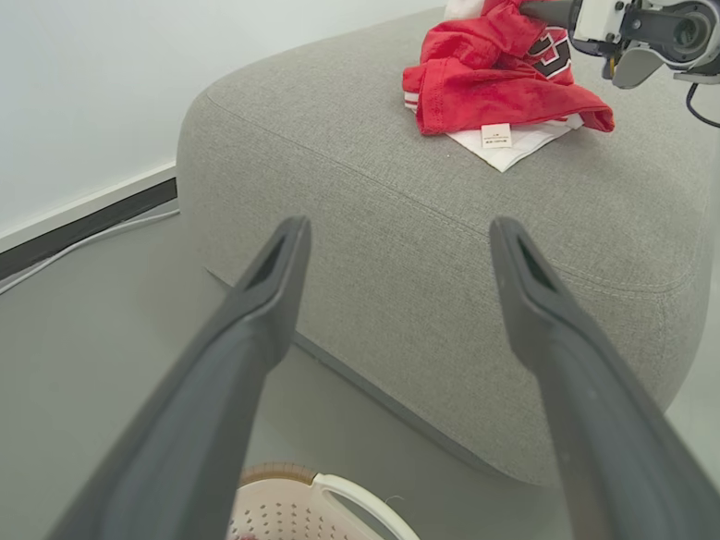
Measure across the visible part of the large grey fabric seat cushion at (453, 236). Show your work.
Physical size ≈ 50.8 cm
Edge pixels: (178, 157), (705, 309)
Size in the image = √((705 - 178)² + (309 - 157)²) = 548 px
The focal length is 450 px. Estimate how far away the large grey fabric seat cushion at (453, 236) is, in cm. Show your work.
Depth = focal length · physical size / size in the image = 450 · 50.8 / 548 = 41.7 cm
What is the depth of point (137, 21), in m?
0.619
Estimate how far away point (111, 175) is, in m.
0.696
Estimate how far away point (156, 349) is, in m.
0.565
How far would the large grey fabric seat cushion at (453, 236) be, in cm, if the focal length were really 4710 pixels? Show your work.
Depth = focal length · physical size / size in the image = 4710 · 50.8 / 548 = 436.6 cm
